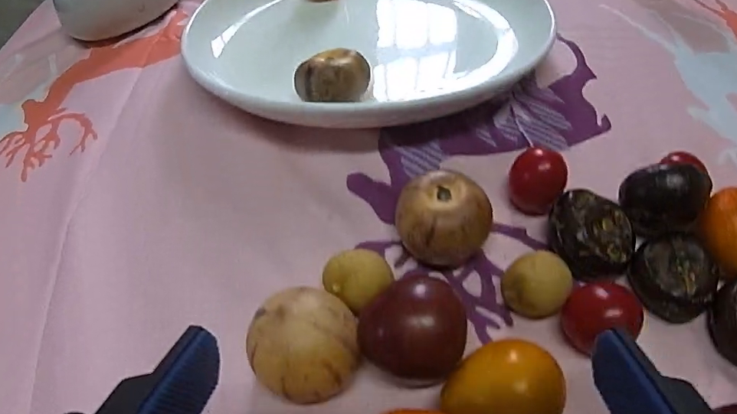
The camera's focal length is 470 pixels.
Prompt: Is the dark maroon tomato at <414, 327> broader than 2 centimetres?
Response: Yes.

Prompt: For the yellow-orange round fruit at <504, 393> to reach the large white oval plate at <481, 17>, which depth direction relative to the camera is needed: farther or closer?
Response: farther

Prompt: Locate the brownish mottled round fruit at <332, 76> first; is the large white oval plate at <481, 17> on its left or right side in the image?
Response: right

Prompt: For the large white oval plate at <481, 17>, the stationary target, which direction must the pale tan striped fruit at <302, 343> be moved horizontally in the image?
Response: right

Prompt: The pale tan striped fruit at <302, 343> is where the dark maroon tomato at <414, 327> has to end up. Which way does it move, left or right?
Response: left

Prompt: In the picture, would the yellow-orange round fruit at <504, 393> be moved right or left to get to the pale tan striped fruit at <302, 343>?
Response: left

Prompt: Imagine the robot picked up the large white oval plate at <481, 17> and placed it at the dark maroon tomato at <414, 327>. Would it have moved the object closer to the camera or farther from the camera?
Response: closer

Prompt: In this photo, which way must the large white oval plate at <481, 17> travel vertically to reach the yellow-orange round fruit at <504, 393>: up or down?
Response: down

